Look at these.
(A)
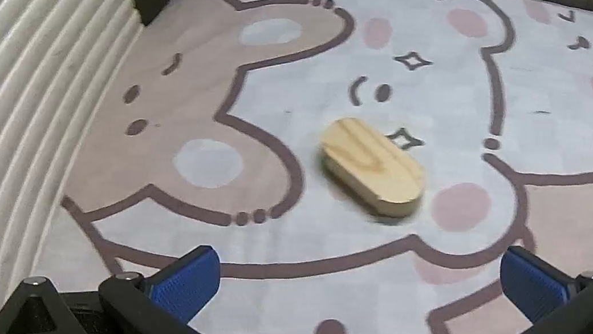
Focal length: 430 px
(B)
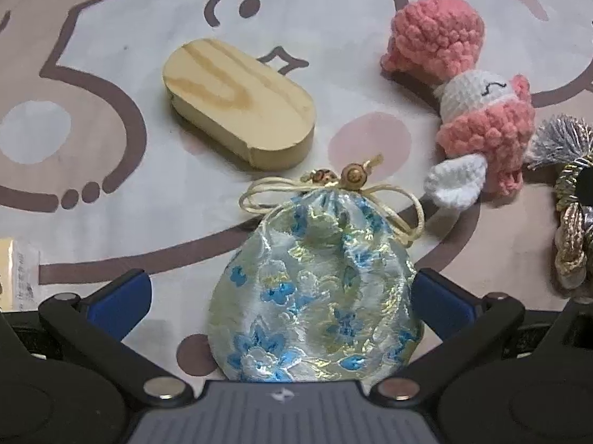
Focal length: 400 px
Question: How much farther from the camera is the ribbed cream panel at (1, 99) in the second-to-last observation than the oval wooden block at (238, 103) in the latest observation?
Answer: 5.2 cm

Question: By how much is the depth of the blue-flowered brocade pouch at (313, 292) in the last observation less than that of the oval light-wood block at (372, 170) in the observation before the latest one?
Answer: 16.5 cm

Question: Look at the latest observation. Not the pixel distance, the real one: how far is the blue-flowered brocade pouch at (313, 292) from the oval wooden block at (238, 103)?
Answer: 10.0 cm

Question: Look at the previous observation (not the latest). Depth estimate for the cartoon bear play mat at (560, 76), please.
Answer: 41.6 cm

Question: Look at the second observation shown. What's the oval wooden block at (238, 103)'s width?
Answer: 4.8 cm

